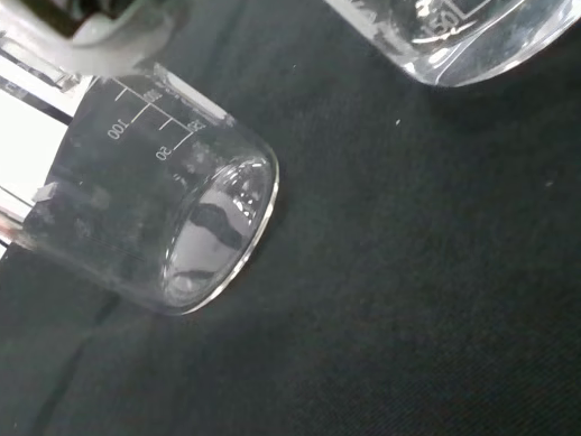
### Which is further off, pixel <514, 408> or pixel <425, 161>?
pixel <425, 161>

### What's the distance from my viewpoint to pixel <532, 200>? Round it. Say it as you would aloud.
five inches

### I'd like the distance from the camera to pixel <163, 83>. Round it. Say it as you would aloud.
eight inches

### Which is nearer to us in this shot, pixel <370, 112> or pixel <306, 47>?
pixel <370, 112>

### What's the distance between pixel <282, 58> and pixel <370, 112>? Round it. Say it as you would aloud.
three inches

